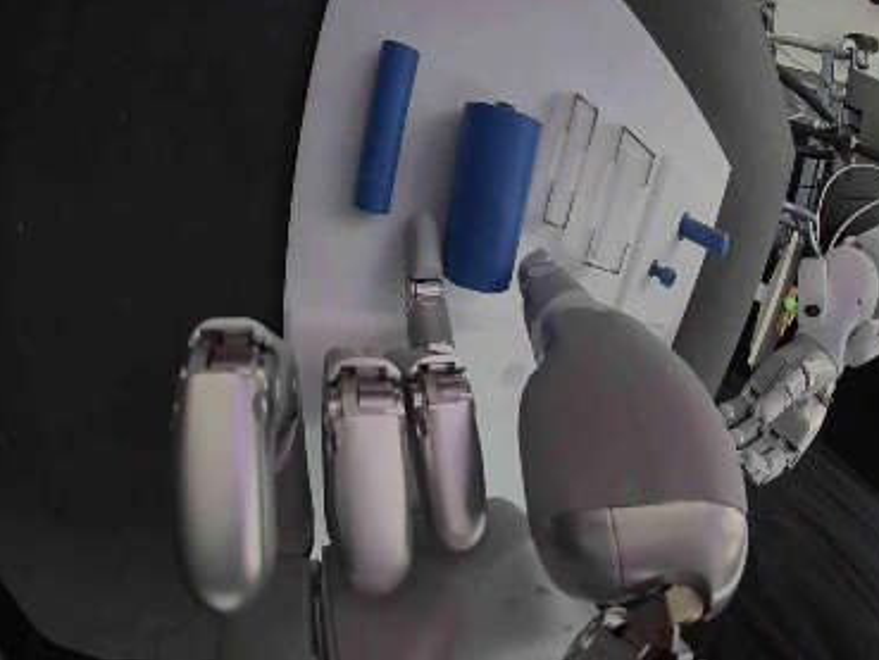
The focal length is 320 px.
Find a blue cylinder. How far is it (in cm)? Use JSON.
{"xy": [499, 144], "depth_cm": 10.9}
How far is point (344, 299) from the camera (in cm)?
12.8
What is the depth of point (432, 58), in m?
0.111
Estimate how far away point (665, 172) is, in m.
0.208
